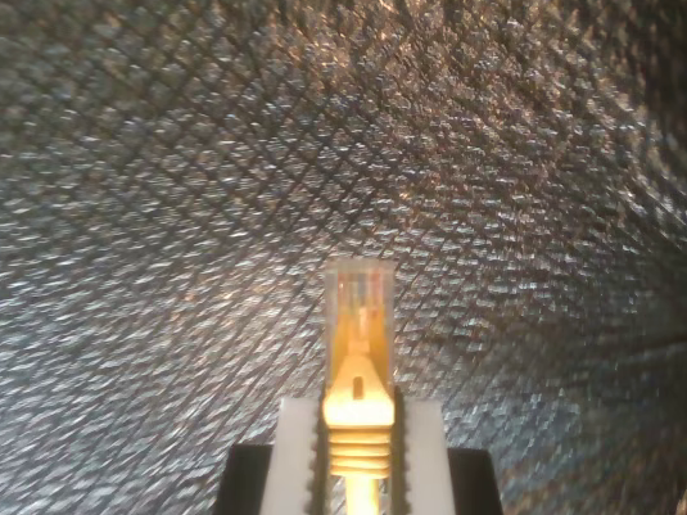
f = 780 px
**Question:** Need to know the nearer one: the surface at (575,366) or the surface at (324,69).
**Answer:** surface at (324,69)

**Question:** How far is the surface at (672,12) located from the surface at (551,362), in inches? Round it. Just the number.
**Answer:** 6

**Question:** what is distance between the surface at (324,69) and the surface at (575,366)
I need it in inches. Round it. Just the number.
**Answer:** 6

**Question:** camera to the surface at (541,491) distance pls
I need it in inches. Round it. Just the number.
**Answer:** 14

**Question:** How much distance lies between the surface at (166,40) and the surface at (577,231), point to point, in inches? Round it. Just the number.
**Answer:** 7

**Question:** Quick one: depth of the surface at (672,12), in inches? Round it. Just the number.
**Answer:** 12

